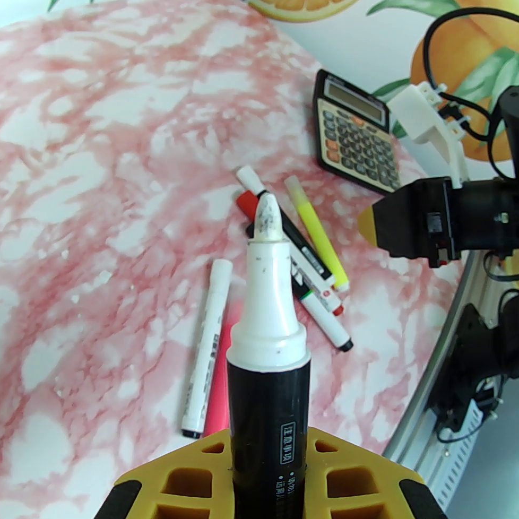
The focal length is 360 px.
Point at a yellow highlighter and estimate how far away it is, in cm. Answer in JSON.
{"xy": [326, 250], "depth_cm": 35.5}
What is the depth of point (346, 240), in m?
0.40
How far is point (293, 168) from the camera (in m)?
0.41
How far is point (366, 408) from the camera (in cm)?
31.2
